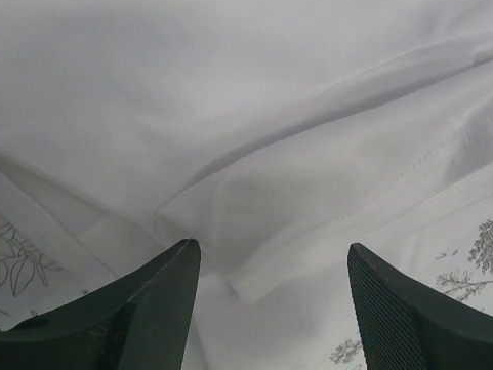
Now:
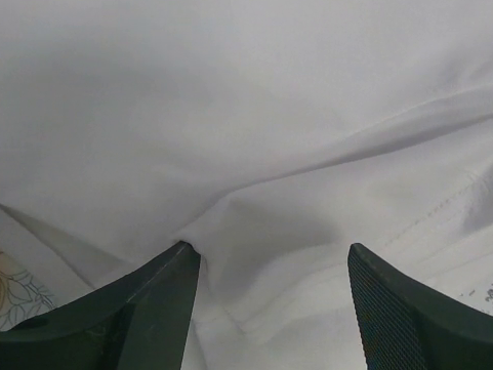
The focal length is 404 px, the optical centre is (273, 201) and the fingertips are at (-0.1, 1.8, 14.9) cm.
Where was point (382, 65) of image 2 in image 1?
[361, 15]
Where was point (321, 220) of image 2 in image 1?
[312, 182]
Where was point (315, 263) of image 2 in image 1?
[305, 228]
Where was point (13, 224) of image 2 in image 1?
out of view
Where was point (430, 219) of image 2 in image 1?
[415, 171]
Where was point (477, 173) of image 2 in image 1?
[458, 124]
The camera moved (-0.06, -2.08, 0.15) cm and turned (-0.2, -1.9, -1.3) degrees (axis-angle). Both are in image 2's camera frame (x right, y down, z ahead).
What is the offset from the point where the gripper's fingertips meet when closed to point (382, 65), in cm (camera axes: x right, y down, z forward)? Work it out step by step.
Match in image 1: (361, 15)
Lens distortion: small
Corrected for the turn = (361, 15) rotated by (0.2, 1.9, 1.3) degrees = (380, 14)
Shift in y = 14 - 65 = -51 px
Pixels from centre = 14 - 201 = -187 px
Depth = (focal length * move down - pixels from centre * move ahead) / shift = (404 * (-2.08) - (-187) * 0.15) / (-51) = (-840.32 - (-28.05)) / (-51) = -812.27 / (-51) = 15.9 cm
Right of the camera = (x - centre x) * depth / focal length = (382 - 273) * 15.9 / 404 = 4.3 cm
Down from the camera = (y - centre y) * depth / focal length = (65 - 201) * 15.9 / 404 = -5.4 cm
Offset = (right, down, depth) - fingertips = (4.3, -5.4, 15.9) - (-0.1, 1.8, 14.9) = (4.4, -7.2, 1.0) cm
Would closing now pinch that exact spot? no
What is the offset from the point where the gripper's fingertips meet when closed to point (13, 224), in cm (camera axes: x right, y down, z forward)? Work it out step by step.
Match in image 1: out of view, so can't triangulate
Depth by eye ~ 14.5 cm
Right of the camera ~ -9.5 cm
Down from the camera ~ 0.9 cm
Offset = (right, down, depth) - fingertips = (-9.5, 0.9, 14.5) - (-0.1, 1.8, 14.9) = (-9.4, -0.9, -0.4) cm
Would closing now pinch that exact spot? no
